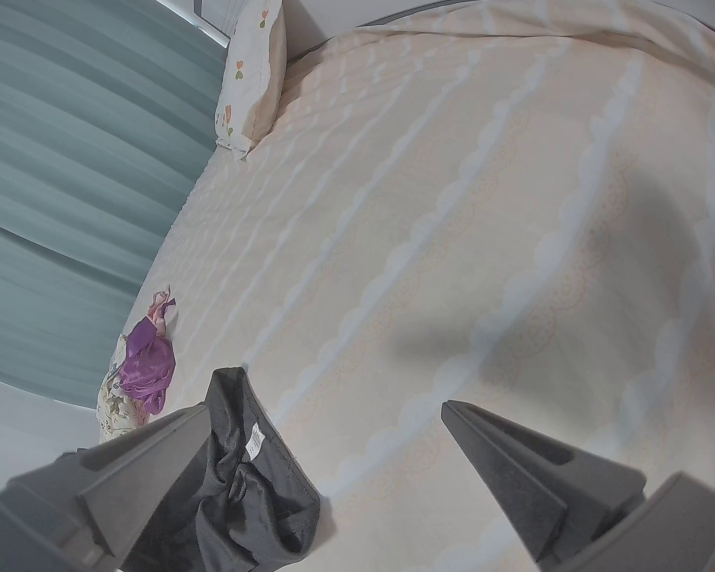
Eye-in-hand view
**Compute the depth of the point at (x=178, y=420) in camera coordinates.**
approx. 6.4 centimeters

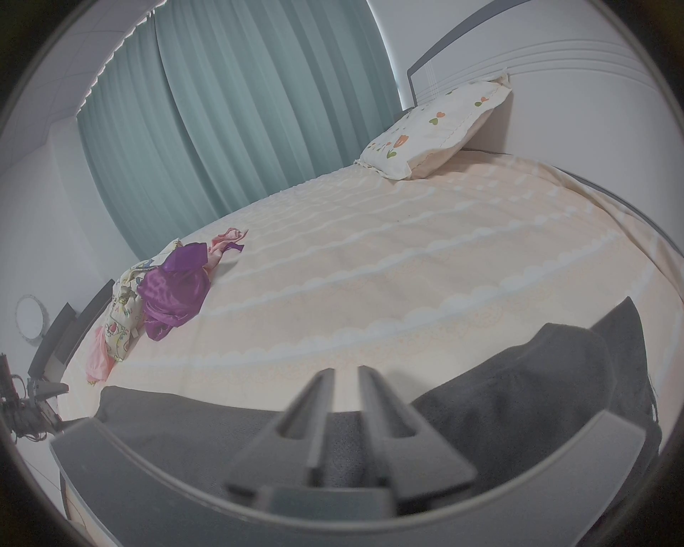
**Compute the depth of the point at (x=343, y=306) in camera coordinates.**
approx. 16.3 centimeters

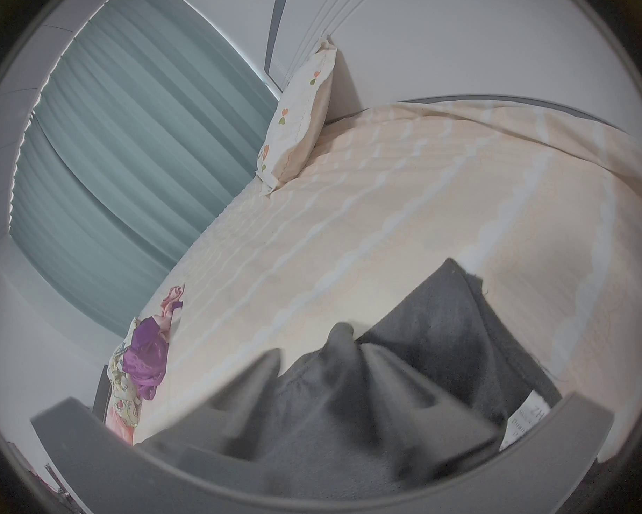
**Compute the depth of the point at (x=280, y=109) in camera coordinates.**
approx. 39.5 centimeters

